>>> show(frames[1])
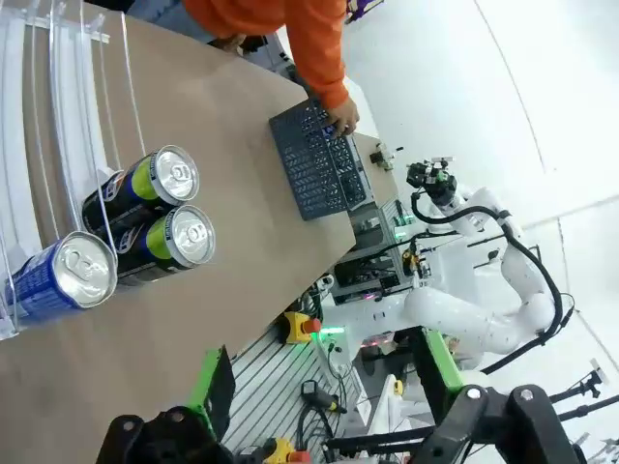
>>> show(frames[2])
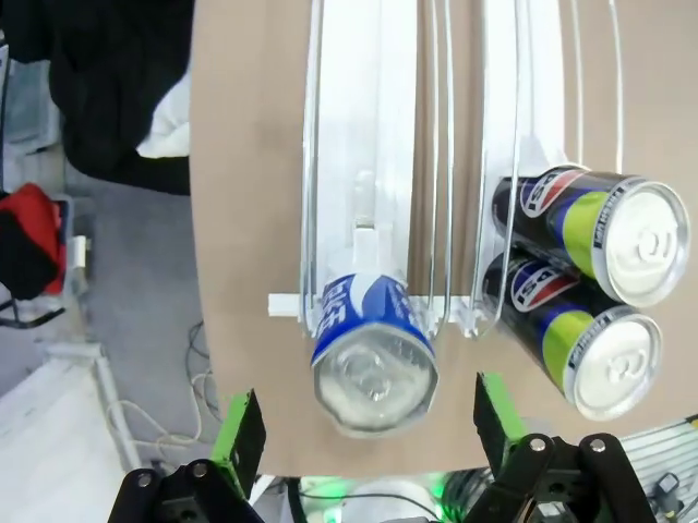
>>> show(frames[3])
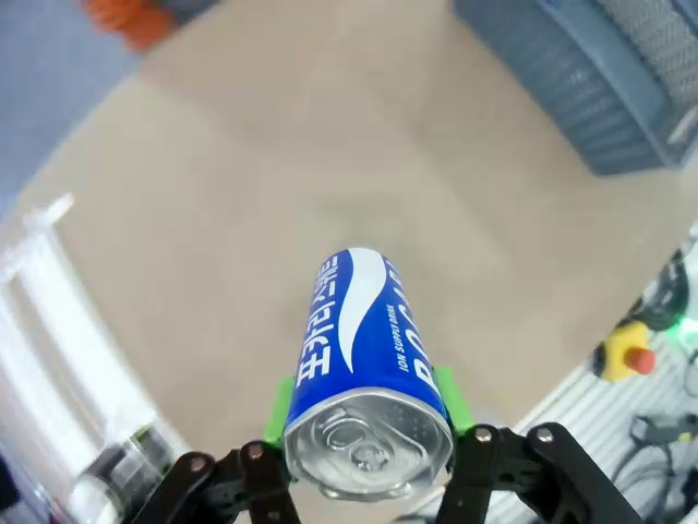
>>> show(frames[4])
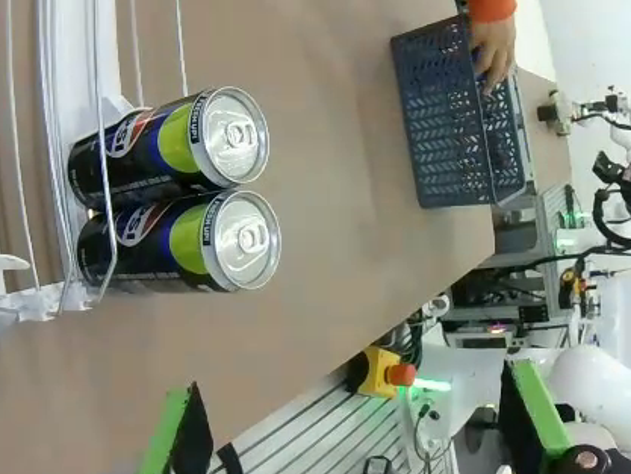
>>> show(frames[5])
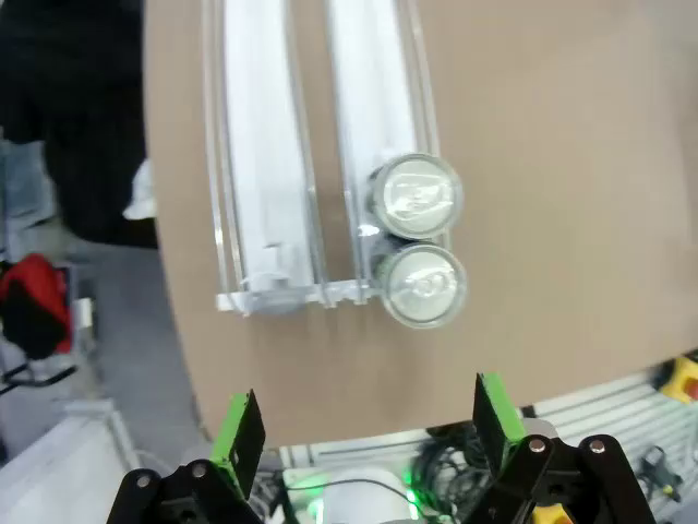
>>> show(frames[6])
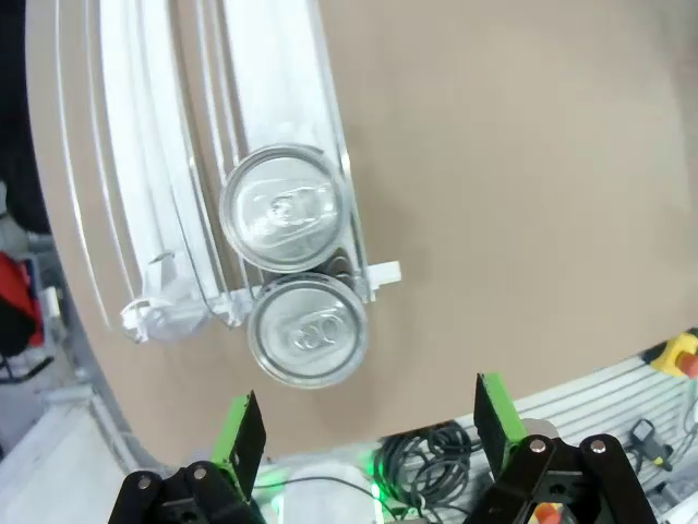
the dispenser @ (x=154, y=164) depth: 0.29 meters
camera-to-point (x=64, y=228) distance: 0.30 meters
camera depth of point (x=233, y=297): 0.32 meters
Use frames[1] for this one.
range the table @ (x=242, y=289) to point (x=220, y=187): 0.18 meters
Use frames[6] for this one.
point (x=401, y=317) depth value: 0.34 meters
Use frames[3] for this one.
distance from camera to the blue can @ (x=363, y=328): 0.14 meters
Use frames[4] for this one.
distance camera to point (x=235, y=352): 0.49 meters
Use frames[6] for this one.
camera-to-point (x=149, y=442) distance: 0.36 meters
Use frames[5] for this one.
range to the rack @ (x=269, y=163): 0.38 meters
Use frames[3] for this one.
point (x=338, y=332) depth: 0.14 meters
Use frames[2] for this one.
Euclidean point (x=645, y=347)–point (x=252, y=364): 0.27 meters
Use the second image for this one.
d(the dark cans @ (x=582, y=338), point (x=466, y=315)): 0.13 meters
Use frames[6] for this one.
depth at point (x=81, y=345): 1.27 meters
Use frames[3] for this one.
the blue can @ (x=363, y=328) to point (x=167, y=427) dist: 0.35 meters
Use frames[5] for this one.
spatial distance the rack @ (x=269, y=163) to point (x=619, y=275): 0.42 meters
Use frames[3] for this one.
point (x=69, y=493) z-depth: 0.38 meters
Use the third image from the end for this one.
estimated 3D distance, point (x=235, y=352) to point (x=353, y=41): 0.45 meters
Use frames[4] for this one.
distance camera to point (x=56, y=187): 0.35 meters
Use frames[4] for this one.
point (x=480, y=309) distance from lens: 2.69 meters
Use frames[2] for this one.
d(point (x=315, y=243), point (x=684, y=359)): 0.41 meters
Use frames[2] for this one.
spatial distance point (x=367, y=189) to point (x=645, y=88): 0.27 meters
